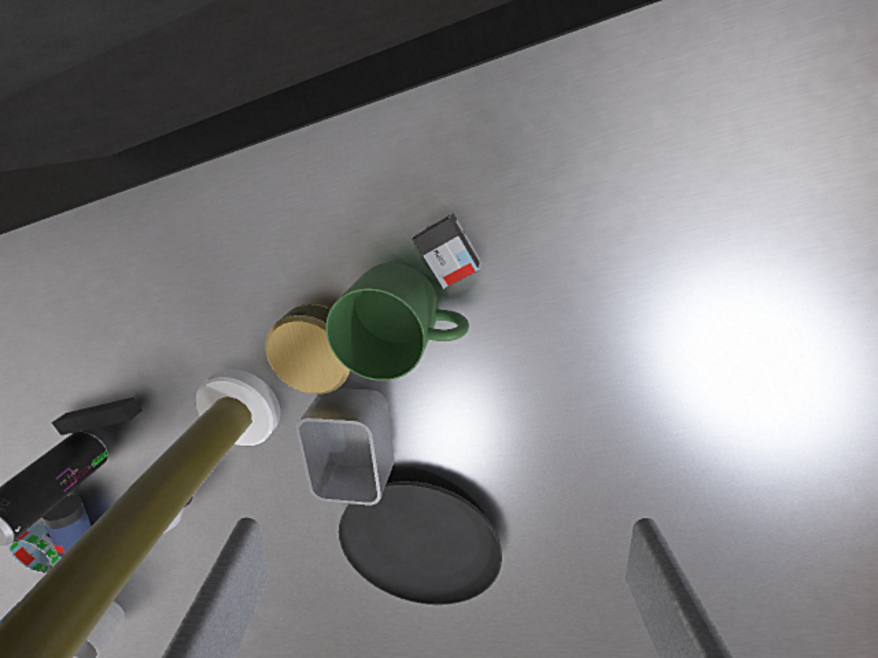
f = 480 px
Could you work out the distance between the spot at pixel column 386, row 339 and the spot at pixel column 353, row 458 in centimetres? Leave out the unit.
16
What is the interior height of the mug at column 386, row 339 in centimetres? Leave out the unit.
7
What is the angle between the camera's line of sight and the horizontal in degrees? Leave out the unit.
62
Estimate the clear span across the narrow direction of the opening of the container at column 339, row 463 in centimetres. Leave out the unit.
7
